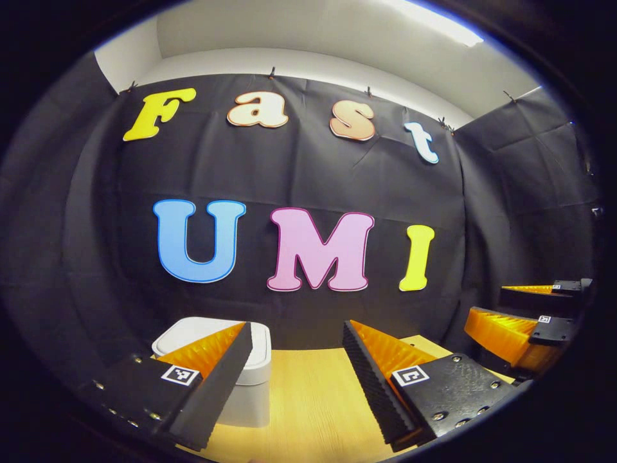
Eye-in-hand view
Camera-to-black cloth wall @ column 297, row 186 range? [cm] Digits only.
68.4
